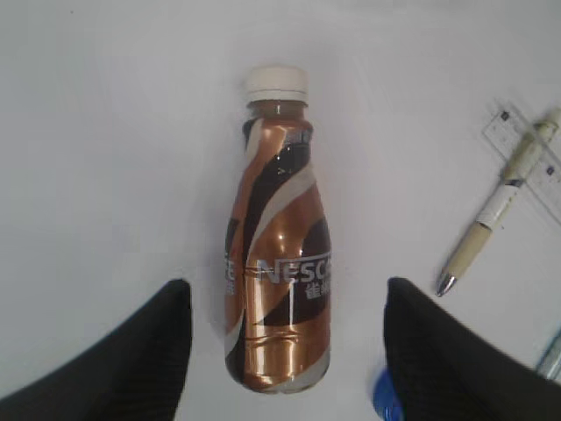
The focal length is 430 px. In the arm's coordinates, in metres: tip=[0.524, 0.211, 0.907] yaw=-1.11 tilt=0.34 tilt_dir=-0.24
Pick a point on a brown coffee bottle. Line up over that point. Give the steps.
Brown coffee bottle: pixel (280, 263)
Where the gripper would land: (243, 240)
Gap right in the picture ≈ 0.017 m
Gap up in the picture ≈ -0.010 m
Picture right, in the arm's axes = (cos(yaw), sin(yaw)) = (cos(-1.11), sin(-1.11)) = (0.445, -0.896)
Picture up, in the arm's axes = (-sin(yaw), cos(yaw)) = (0.896, 0.445)
Move = gap right × picture right + gap up × picture up = 0.017 × (0.445, -0.896) + (-0.010) × (0.896, 0.445) = (-0.001, -0.020) m
New position = tip + move = (0.524, 0.211) + (-0.001, -0.020) = (0.523, 0.191) m
Length of the move = √((-0.001)² + (-0.020)²) = 0.02002 m
Lined up to begin with (within 0.02 m)? 0.02002 ≥ 0.02, so no
